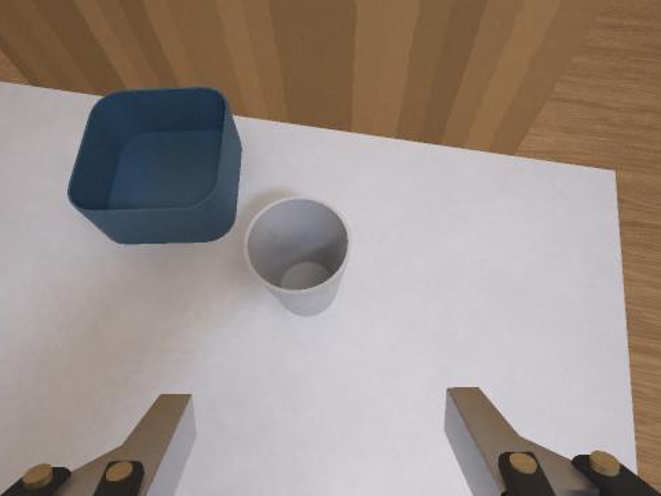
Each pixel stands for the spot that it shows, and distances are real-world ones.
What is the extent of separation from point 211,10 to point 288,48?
0.151m

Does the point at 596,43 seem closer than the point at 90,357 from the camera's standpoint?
No

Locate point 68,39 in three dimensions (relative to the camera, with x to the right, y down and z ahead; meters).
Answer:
(-0.569, -0.451, 0.886)

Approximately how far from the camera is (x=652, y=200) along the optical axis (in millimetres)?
1300

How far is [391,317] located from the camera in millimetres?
410

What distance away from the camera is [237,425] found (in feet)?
1.219

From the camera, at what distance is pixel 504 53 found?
71.2 centimetres

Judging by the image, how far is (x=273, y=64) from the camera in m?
0.833

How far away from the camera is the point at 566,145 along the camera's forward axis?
1394 mm

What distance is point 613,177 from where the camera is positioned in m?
0.473

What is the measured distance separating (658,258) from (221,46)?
4.220 feet

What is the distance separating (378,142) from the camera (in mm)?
501

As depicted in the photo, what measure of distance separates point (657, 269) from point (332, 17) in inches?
44.48

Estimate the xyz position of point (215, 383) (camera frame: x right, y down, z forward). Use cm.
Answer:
(-10.8, 12.7, 38.7)

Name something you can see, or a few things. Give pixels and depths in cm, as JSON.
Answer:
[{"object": "bin", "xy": [159, 166], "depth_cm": 49.1}, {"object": "cup", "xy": [299, 252], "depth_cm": 41.6}]

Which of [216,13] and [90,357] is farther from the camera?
[216,13]

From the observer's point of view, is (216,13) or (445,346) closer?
(445,346)

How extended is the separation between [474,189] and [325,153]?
0.174 m
